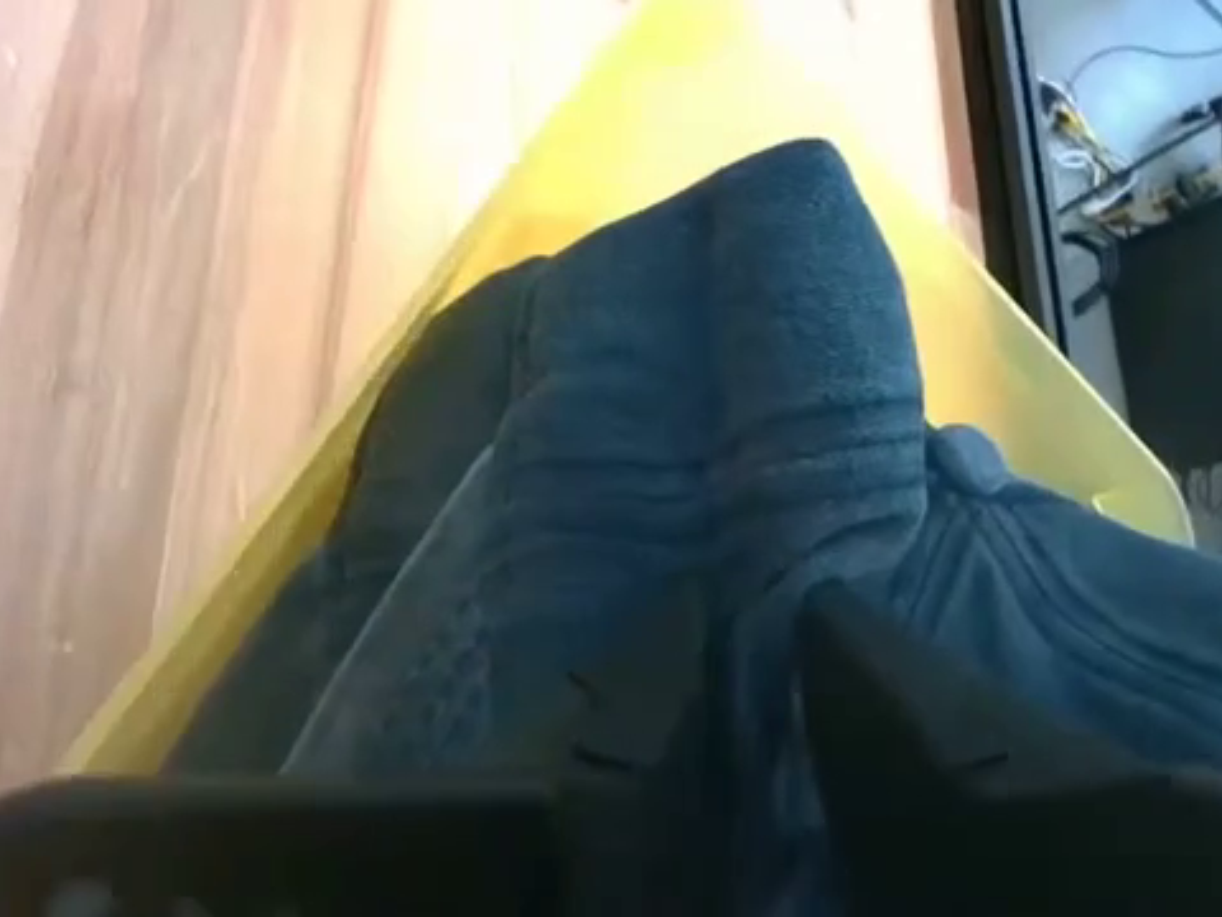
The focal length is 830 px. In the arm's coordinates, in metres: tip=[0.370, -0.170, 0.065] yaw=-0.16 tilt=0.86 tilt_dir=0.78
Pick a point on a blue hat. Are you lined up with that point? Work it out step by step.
Blue hat: at (734, 434)
Spot straight below the gripper: (511, 643)
Error right in the picture ≈ -0.008 m (measured parallel to the ground, though from here the point appears right of the landing spot)
Error up in the picture ≈ 0.020 m
Picture right, in the arm's axes = (cos(yaw), sin(yaw)) = (cos(-0.16), sin(-0.16)) = (0.987, -0.159)
Picture up, in the arm's axes = (-sin(yaw), cos(yaw)) = (0.159, 0.987)
Move = error right × picture right + error up × picture up = -0.008 × (0.987, -0.159) + 0.020 × (0.159, 0.987) = (-0.005, 0.021) m
Target = tip + move = (0.370, -0.170) + (-0.005, 0.021) = (0.365, -0.149) m
Distance to move = √((-0.005)² + 0.021²) = 0.022 m
Lined up (within 0.02 m)? 0.022 ≥ 0.02, so no
